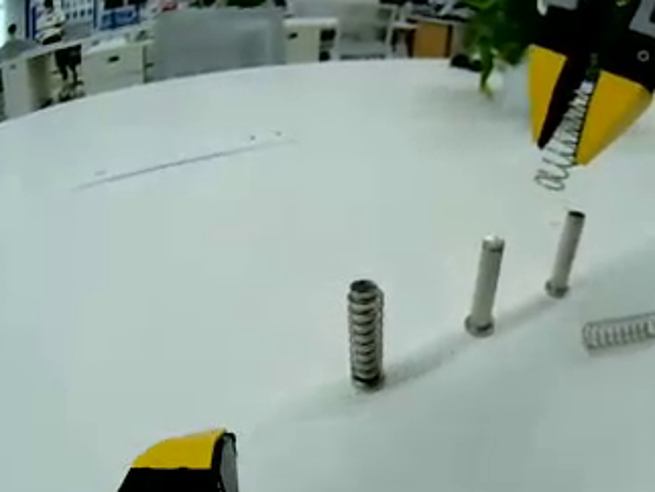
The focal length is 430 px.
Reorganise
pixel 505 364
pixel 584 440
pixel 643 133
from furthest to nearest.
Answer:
pixel 643 133
pixel 505 364
pixel 584 440

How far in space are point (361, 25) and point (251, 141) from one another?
9.058 feet

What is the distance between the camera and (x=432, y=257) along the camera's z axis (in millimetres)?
303

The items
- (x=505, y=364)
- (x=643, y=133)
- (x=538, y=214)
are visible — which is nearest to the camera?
(x=505, y=364)

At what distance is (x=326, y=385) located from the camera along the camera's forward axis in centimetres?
21.1

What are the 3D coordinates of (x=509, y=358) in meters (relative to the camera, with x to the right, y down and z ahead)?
(0.095, 0.062, 0.213)

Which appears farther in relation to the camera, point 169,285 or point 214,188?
point 214,188

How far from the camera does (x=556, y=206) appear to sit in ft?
1.198

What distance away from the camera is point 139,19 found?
17.543 feet

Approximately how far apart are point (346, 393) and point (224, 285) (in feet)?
0.390

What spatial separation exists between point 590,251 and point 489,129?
32.9 centimetres

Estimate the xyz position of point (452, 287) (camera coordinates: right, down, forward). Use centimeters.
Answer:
(8.0, 2.7, 27.1)

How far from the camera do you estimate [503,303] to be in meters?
0.253

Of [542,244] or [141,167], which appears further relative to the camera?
[141,167]

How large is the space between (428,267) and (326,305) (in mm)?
79

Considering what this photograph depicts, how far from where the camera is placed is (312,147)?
1.654ft

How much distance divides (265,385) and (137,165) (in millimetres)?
370

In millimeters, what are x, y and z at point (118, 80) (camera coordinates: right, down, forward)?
(-1327, -924, 2254)

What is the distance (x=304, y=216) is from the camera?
0.359m

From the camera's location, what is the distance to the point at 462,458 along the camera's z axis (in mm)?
167

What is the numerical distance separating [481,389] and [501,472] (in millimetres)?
50

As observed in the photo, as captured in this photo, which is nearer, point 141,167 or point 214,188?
point 214,188

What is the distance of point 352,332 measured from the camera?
0.627 feet
